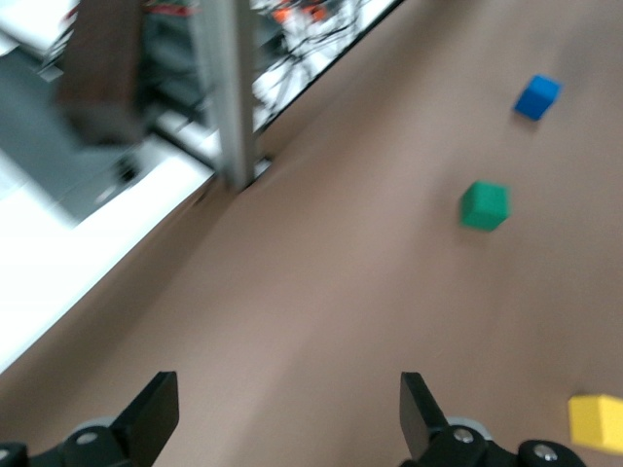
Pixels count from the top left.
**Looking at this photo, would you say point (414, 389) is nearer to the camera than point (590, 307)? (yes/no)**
yes

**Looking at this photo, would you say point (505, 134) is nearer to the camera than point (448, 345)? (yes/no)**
no

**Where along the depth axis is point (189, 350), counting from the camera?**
42.6 cm from the camera.

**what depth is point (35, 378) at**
Close to 39.1 cm.

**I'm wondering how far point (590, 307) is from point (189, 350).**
About 53.7 cm apart.

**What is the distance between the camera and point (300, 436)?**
About 40.4 cm from the camera.

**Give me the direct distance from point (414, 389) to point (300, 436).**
My estimate is 31.9 cm.

